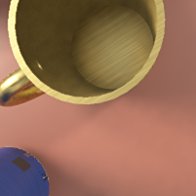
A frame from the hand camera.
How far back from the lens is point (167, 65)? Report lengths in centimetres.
roughly 21.9 cm
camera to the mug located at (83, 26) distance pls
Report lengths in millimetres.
roughly 224 mm
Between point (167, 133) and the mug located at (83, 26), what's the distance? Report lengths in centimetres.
roughly 10.2 cm
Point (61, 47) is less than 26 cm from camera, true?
yes
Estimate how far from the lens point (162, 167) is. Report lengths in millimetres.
roughly 225 mm
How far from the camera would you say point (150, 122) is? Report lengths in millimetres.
roughly 224 mm
